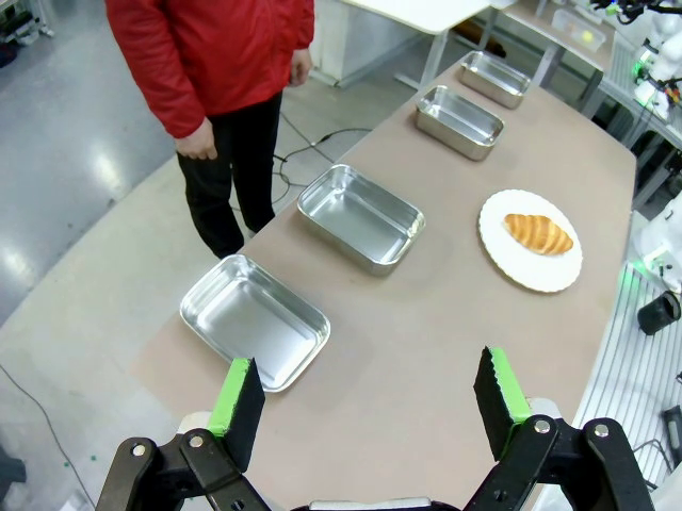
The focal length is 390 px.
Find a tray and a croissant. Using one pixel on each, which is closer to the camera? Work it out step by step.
Tray: at (240, 309), depth ≈ 54.6 cm
Croissant: at (534, 231), depth ≈ 63.8 cm
Compare the depths: 54.6 < 63.8
Closer: tray
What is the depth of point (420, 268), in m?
0.618
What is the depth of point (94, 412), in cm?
120.6
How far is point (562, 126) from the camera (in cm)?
88.5
